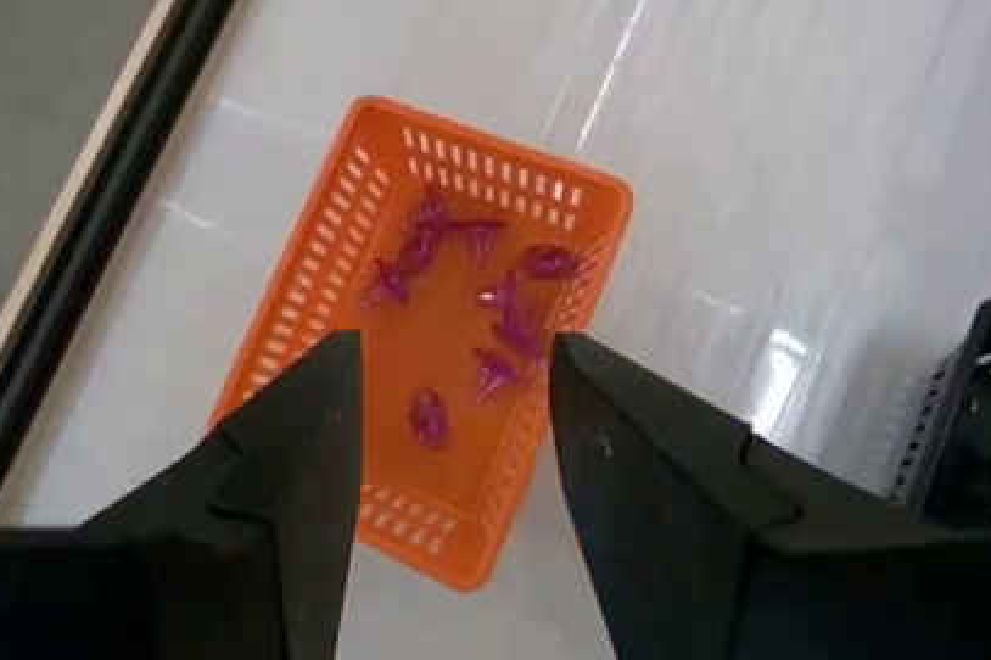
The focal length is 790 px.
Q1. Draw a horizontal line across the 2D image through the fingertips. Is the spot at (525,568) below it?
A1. yes

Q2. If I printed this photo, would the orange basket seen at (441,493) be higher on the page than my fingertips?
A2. no

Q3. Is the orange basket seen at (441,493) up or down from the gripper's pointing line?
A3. down

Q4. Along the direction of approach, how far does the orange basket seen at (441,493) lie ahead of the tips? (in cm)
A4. ~16.9 cm

